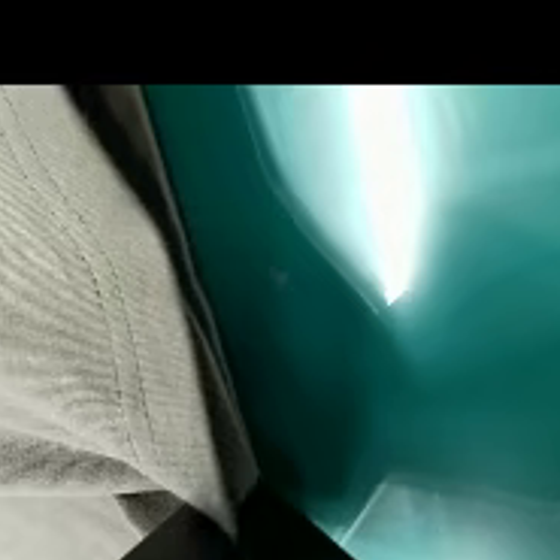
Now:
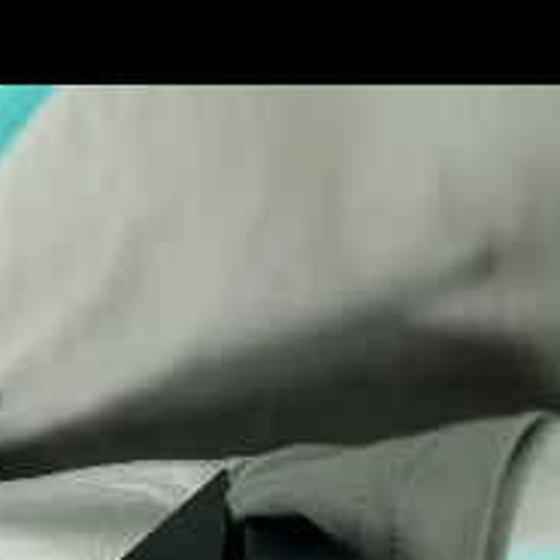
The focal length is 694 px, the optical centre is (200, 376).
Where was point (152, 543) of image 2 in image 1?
on the gripper
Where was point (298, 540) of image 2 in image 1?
on the gripper
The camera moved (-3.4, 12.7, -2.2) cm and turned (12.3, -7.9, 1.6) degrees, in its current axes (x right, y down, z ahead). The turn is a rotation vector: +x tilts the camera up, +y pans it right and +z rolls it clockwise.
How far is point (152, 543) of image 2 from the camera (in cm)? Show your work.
Same point in image 1: it moves with the camera, so can't triangulate
Depth by eye ≈ 14.6 cm
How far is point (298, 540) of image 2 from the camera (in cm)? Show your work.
Same point in image 1: it moves with the camera, so can't triangulate
Depth by eye ≈ 14.5 cm
